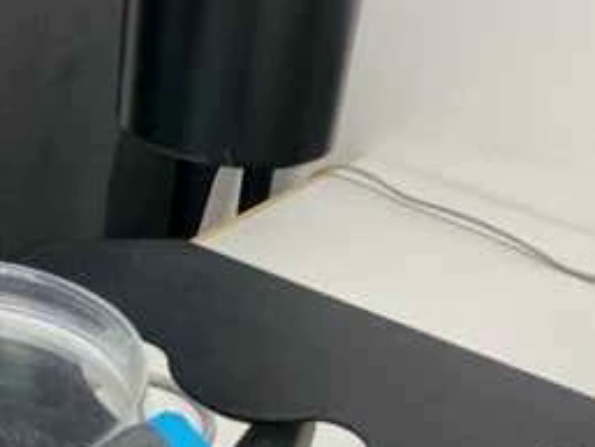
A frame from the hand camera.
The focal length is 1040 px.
Input: From the camera's point of view, is pixel (x=311, y=357) or pixel (x=364, y=172) farther away?
Output: Pixel (x=364, y=172).
Input: Work out how far pixel (x=246, y=10) is from the camera's viewpoint.
Output: 198 mm.
Input: If I'm looking through this camera, how far away is pixel (x=519, y=156)?
Output: 934 mm.
